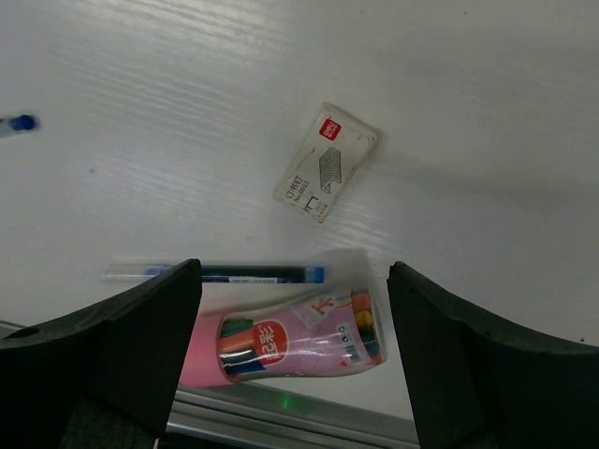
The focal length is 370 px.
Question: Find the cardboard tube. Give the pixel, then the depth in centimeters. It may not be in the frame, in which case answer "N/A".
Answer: N/A

